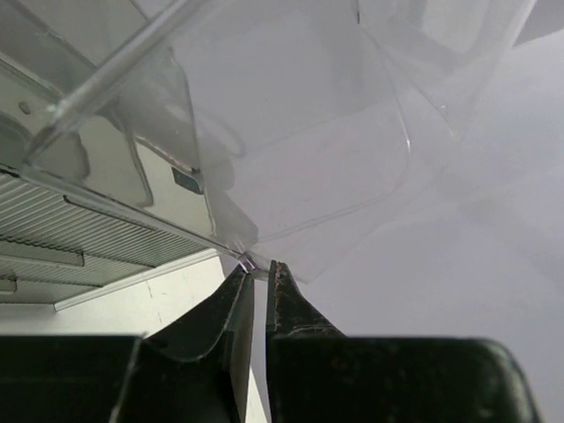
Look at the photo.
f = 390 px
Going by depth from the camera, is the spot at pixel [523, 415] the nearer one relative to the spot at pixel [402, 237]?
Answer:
yes
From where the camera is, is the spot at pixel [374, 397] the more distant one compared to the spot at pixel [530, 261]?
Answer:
no
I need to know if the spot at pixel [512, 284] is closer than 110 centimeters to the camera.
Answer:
yes
